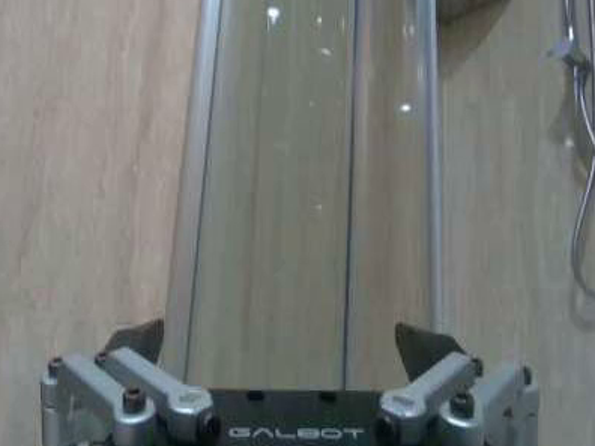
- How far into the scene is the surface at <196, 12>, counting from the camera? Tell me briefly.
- The camera is separated from the surface at <196, 12> by 0.865 m.
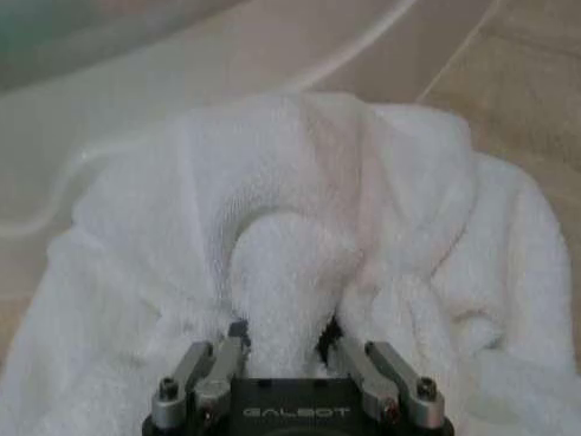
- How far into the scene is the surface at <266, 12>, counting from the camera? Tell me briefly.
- The camera is separated from the surface at <266, 12> by 0.275 m.
